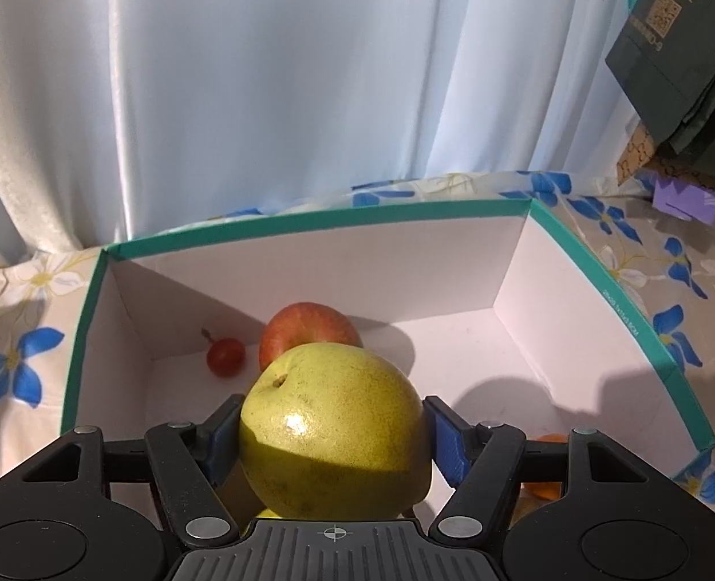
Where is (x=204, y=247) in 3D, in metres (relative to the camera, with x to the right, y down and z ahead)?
(-0.088, -0.025, 0.236)

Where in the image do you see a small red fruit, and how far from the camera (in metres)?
[225,356], 0.273 metres

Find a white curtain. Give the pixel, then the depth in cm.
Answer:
[218, 66], 31.5 cm

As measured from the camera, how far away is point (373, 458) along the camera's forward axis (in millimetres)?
102

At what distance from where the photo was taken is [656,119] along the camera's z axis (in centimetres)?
31.7

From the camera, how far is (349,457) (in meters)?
0.10

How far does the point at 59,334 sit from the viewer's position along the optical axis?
295 millimetres

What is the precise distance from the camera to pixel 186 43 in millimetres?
285

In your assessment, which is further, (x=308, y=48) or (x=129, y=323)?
(x=308, y=48)

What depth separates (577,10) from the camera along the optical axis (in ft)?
1.23

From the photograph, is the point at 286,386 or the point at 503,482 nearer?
the point at 503,482

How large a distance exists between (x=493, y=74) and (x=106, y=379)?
1.532 feet

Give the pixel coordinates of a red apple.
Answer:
[307, 332]

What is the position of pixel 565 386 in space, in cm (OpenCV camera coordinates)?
(14.8, 6.7, 27.2)

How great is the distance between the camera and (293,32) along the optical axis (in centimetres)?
32.6

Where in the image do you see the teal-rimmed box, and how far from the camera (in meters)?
[390, 217], 0.261 meters

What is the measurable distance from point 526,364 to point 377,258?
0.14m

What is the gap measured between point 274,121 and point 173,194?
0.12m

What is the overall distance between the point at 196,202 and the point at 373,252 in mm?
221

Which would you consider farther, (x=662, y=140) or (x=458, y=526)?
(x=662, y=140)

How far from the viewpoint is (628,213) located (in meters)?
0.51
